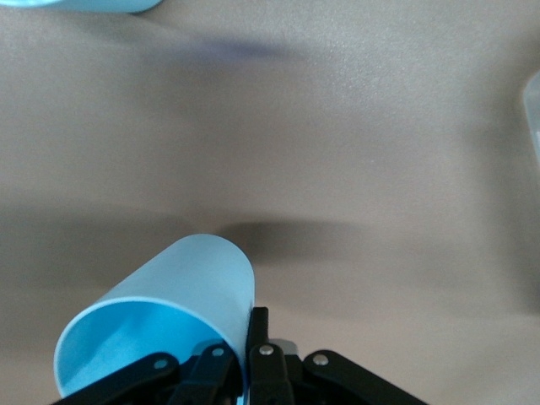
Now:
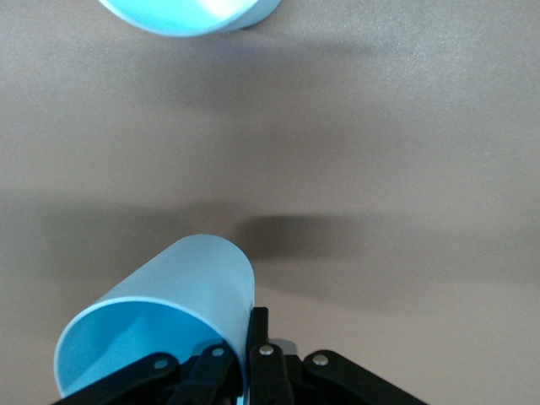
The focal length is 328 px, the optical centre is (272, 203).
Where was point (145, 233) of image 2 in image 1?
[29, 226]
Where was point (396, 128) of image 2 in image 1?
[290, 131]
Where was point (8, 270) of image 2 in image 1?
out of view
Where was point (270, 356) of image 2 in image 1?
on the gripper
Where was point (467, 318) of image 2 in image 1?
[359, 318]
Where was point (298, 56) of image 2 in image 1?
[191, 49]
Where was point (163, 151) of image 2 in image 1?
[47, 138]
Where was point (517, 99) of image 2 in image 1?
[398, 111]
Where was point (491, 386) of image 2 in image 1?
hidden
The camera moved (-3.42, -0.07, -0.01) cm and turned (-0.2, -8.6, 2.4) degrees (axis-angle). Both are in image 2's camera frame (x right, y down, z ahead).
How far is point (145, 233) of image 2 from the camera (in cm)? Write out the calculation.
Match in image 1: (29, 226)
Lens distortion: small
With the camera's turn undone = (29, 226) rotated by (0.2, 8.6, -2.4) degrees = (99, 231)
Disparity in x = 99 - 145 = -46 px
Pixels from centre = 99 - 272 = -173 px
Depth = (focal length * move right - pixels from centre * move ahead) / disparity = (328 * (-3.42) - (-173) * (-0.01)) / (-46) = (-1121.76 - 1.73) / (-46) = -1123.49 / (-46) = 24.4 cm
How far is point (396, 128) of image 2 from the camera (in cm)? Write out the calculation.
Match in image 1: (290, 131)
Lens distortion: small
With the camera's turn undone = (290, 131) rotated by (0.2, 8.6, -2.4) degrees = (337, 127)
Disparity in x = 337 - 396 = -59 px
Pixels from centre = 337 - 272 = 65 px
Depth = (focal length * move right - pixels from centre * move ahead) / disparity = (328 * (-3.42) - 65 * (-0.01)) / (-59) = (-1121.76 - (-0.65)) / (-59) = -1121.11 / (-59) = 19.0 cm
